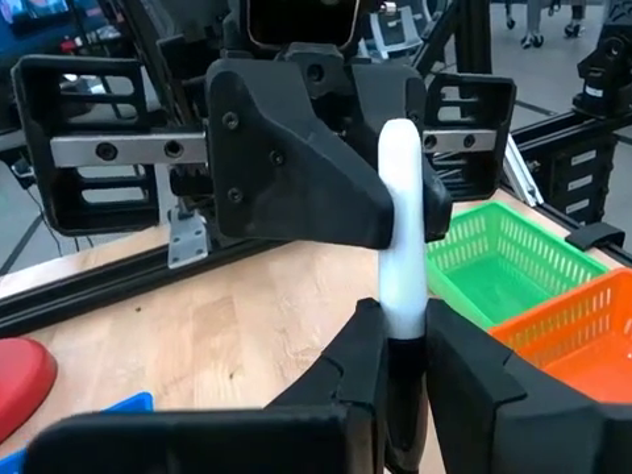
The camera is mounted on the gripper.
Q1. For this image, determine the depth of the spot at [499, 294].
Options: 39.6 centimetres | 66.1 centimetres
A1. 39.6 centimetres

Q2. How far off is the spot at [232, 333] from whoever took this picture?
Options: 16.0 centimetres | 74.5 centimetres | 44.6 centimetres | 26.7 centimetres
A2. 44.6 centimetres

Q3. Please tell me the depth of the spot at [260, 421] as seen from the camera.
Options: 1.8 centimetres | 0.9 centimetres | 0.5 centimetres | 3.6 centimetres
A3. 3.6 centimetres

